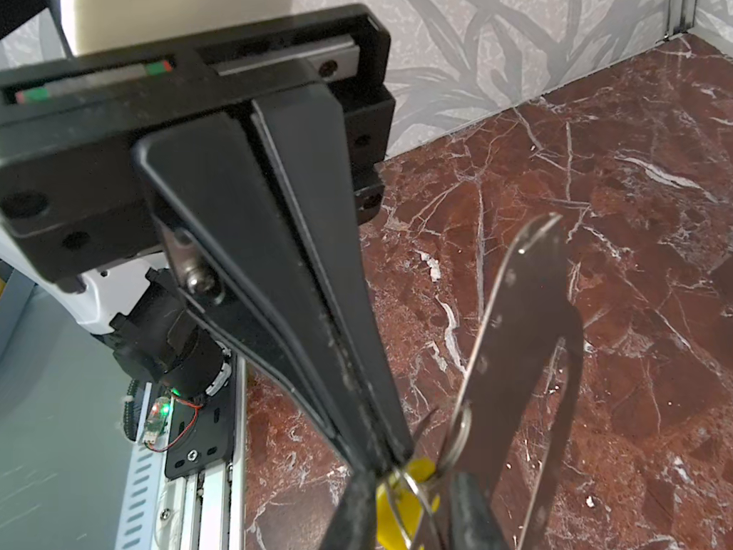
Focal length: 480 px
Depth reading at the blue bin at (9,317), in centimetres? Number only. 75.5
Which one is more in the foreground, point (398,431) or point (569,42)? point (398,431)
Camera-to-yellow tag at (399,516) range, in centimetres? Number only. 10.6
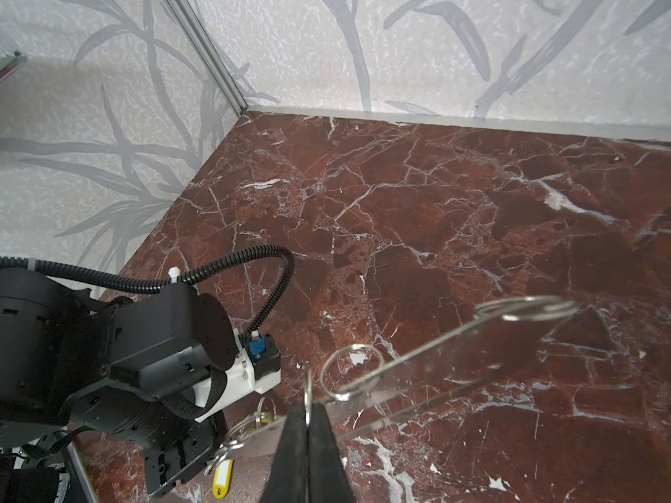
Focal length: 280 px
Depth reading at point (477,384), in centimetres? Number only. 30.3
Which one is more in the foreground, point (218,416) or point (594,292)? point (218,416)
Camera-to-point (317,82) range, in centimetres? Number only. 59.8
